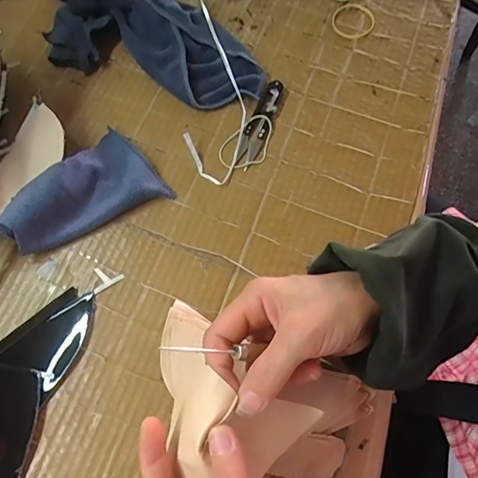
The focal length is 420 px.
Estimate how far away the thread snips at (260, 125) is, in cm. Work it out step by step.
Edges: (272, 81), (245, 171)
Actual size ≈ 9.6 cm
Size in pixels = sqrt((272 - 245)^2 + (171 - 81)^2) = 94 px
Distance = focal length * actual size / size in pixels = 420 * 9.6 / 94 = 42.9 cm
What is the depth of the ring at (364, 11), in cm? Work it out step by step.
Edges: (331, 21), (375, 21)
Actual size ≈ 5.0 cm
Size in pixels = 375 - 331 = 44 px
Distance = focal length * actual size / size in pixels = 420 * 5.0 / 44 = 47.7 cm
